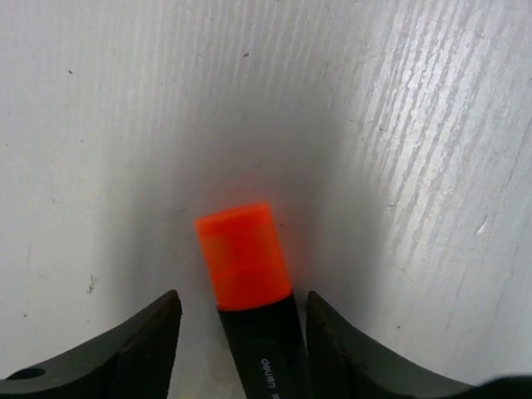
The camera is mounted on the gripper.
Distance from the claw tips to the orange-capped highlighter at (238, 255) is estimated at 26 millimetres.
